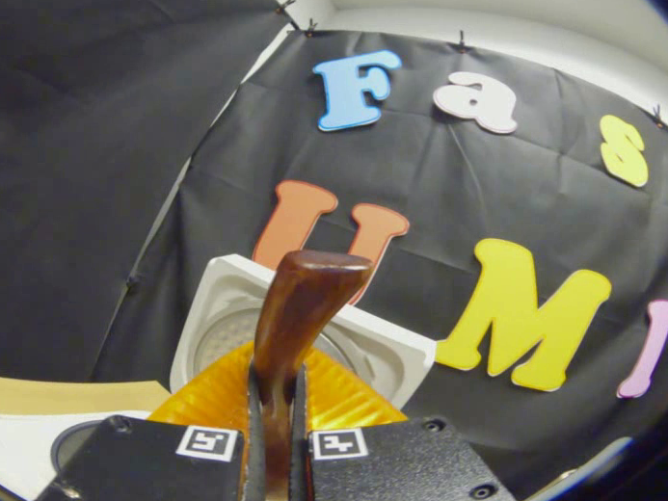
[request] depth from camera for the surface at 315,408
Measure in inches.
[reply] 3.7
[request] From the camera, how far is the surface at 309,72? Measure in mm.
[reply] 716
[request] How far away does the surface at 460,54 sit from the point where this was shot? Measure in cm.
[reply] 72.2
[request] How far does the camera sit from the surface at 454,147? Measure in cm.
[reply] 66.1
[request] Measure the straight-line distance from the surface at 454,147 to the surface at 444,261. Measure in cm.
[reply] 30.3
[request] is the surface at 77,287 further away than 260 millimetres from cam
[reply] Yes
